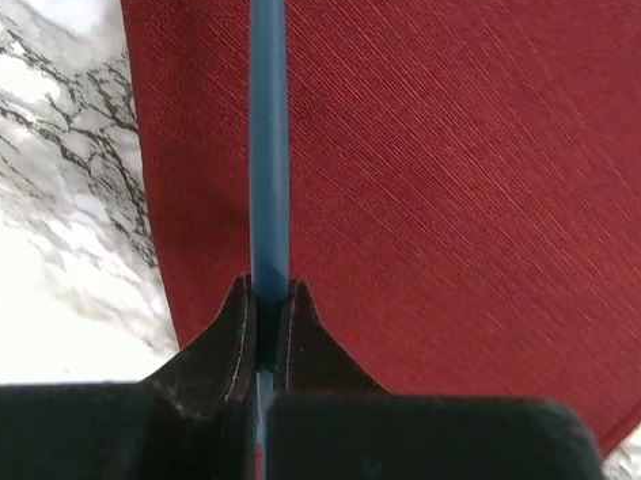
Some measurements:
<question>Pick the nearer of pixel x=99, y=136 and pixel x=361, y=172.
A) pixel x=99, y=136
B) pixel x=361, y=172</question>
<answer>A)</answer>
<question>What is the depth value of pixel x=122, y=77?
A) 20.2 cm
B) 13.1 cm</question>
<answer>B)</answer>
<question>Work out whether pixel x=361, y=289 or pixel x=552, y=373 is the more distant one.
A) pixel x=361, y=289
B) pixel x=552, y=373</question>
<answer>B)</answer>
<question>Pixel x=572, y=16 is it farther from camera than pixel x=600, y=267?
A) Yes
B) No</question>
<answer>B)</answer>
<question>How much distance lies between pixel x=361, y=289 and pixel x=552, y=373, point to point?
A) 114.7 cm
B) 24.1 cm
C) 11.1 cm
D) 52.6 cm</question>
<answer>C)</answer>
